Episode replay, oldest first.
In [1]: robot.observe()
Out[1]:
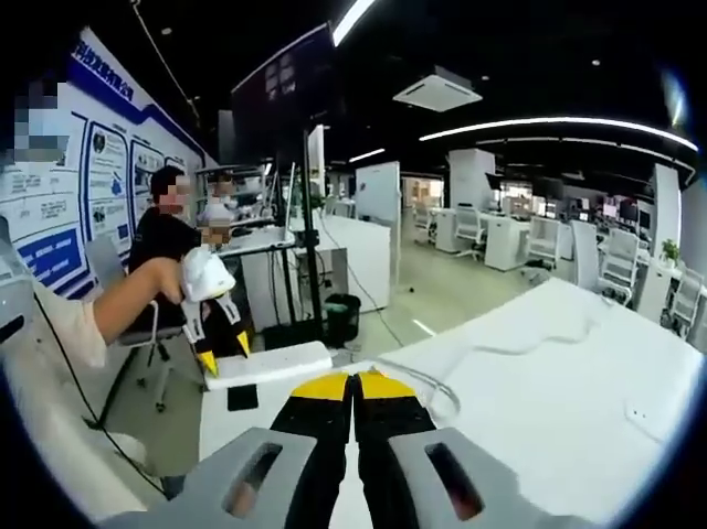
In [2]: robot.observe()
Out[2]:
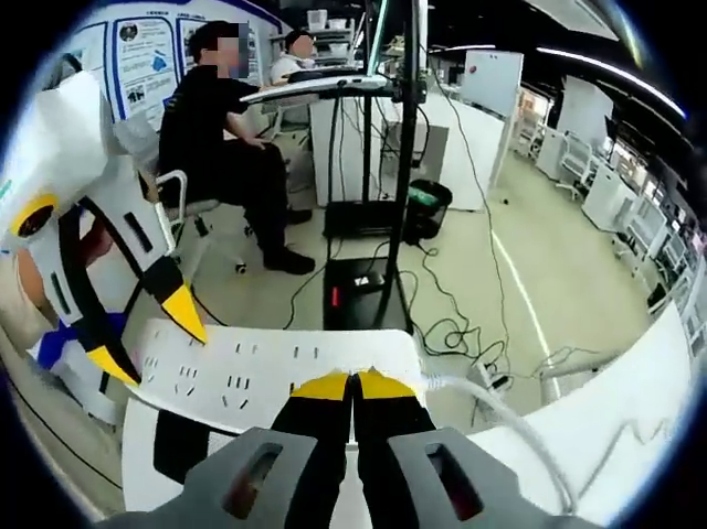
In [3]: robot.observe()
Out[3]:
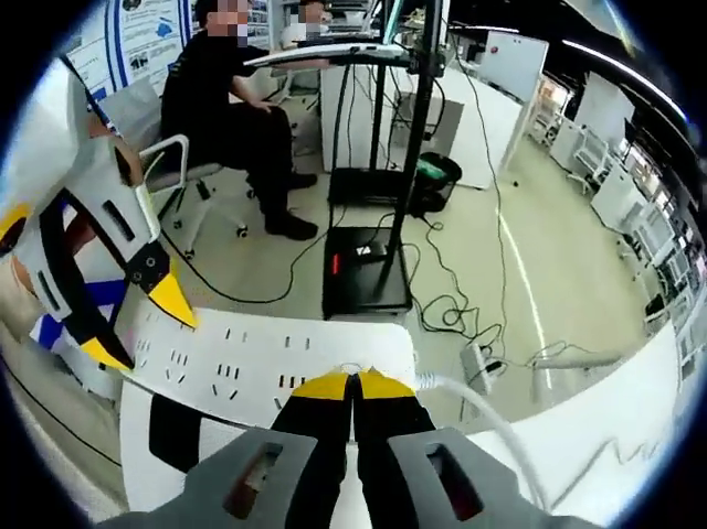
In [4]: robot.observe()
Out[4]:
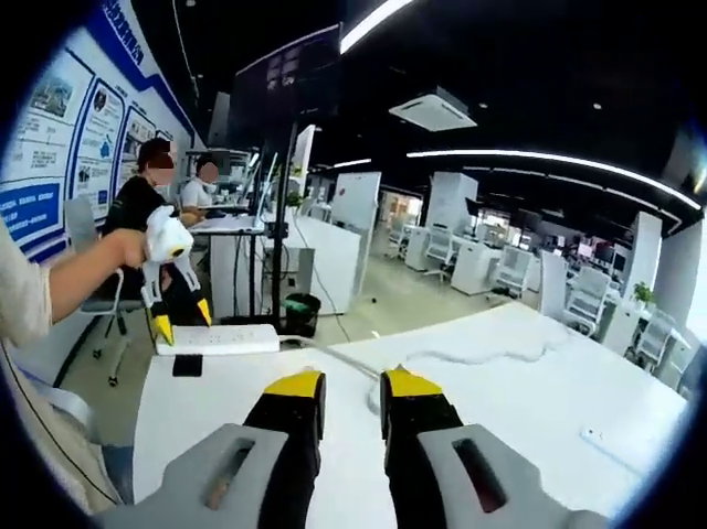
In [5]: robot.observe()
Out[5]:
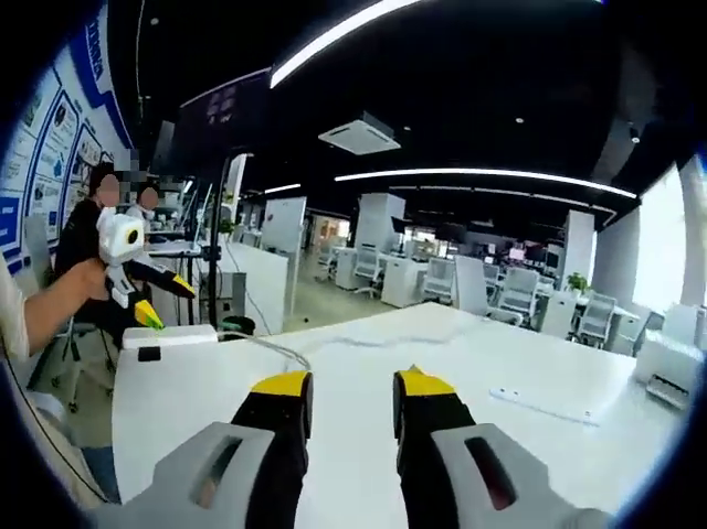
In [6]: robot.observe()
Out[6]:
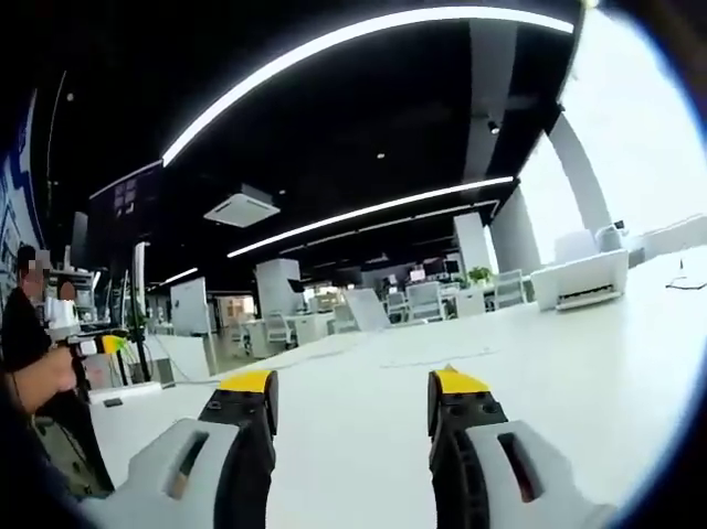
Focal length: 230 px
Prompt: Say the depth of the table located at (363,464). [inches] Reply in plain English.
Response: Close to 6.8 in.

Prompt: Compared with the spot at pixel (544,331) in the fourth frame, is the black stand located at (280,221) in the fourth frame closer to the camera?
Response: nope

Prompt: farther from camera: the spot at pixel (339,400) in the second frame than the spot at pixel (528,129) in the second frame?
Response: nope

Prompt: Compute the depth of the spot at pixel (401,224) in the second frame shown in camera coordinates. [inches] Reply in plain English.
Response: 28.2 in or so.

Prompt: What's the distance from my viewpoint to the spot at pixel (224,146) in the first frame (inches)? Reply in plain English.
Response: Around 38.5 in.

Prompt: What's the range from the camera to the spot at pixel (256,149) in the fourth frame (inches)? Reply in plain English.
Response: It's about 47.0 in away.

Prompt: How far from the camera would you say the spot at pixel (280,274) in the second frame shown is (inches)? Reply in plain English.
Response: Somewhere near 47.4 in.

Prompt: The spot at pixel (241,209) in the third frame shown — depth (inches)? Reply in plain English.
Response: The spot at pixel (241,209) in the third frame shown sits about 52.0 in away.

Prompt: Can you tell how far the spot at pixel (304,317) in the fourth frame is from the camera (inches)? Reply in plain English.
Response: Close to 62.6 in.

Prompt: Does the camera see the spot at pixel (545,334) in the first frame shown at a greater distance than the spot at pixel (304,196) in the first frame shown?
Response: nope

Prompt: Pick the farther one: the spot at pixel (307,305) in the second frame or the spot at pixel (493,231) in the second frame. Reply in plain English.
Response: Farther: the spot at pixel (493,231) in the second frame

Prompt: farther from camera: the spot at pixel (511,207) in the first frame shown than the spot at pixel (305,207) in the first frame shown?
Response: yep

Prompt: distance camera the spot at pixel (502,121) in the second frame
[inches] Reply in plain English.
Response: That's 40.2 in.

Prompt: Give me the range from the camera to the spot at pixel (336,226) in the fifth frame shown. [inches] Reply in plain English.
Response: It's roughly 199.0 in from the lens.

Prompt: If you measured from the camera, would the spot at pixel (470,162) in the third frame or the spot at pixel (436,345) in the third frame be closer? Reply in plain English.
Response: The spot at pixel (436,345) in the third frame is closer.

